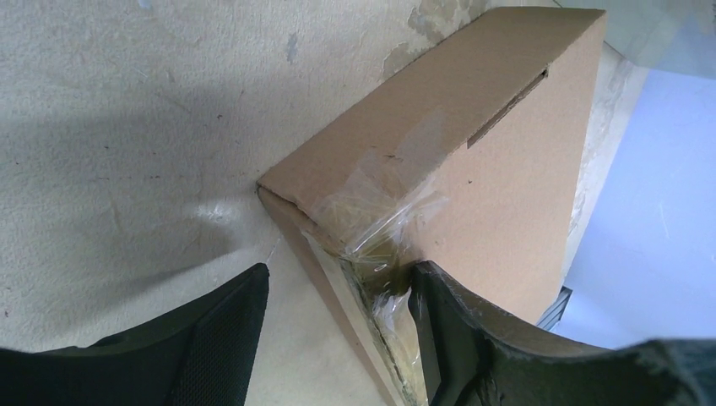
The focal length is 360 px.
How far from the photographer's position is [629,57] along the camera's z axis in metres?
0.409

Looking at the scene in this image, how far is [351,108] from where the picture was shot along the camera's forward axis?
171mm

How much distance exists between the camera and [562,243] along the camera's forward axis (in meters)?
0.279

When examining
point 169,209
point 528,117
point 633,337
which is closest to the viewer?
point 169,209

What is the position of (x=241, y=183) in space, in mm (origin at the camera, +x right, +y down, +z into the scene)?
(-49, -9, 147)

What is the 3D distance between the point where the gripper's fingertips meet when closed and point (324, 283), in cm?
2.1

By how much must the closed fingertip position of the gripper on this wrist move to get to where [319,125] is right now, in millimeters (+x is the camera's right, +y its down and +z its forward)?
(-12, -60, 15)

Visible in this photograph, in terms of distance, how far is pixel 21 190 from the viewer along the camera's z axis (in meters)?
0.101

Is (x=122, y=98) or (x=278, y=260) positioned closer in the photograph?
(x=122, y=98)

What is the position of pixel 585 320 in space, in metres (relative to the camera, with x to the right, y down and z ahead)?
(0.443, 0.227, 0.718)

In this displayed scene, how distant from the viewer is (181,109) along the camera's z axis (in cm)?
12.1

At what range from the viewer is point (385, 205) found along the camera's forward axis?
0.400 ft

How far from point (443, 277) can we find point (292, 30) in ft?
0.351

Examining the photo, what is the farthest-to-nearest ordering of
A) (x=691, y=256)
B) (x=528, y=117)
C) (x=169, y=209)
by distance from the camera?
(x=691, y=256)
(x=528, y=117)
(x=169, y=209)

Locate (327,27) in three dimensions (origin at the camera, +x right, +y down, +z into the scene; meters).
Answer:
(-0.015, -0.073, 0.148)

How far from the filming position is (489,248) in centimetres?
18.5

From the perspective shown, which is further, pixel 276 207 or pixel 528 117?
pixel 528 117

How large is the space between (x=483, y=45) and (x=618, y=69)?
36.2cm

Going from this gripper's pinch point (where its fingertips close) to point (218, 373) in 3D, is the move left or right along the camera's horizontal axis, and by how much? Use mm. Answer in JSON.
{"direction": "left", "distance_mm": 28}

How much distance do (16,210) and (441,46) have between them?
18.9cm

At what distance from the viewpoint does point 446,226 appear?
0.485ft

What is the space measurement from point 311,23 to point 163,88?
0.201 ft

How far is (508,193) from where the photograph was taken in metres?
0.176

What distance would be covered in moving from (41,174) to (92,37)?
0.041 metres

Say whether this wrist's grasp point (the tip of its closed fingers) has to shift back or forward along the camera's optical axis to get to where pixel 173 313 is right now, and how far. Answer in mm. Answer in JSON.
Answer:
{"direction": "back", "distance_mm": 59}

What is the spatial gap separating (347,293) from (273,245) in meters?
0.051

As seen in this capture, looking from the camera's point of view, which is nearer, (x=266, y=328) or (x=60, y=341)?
(x=60, y=341)
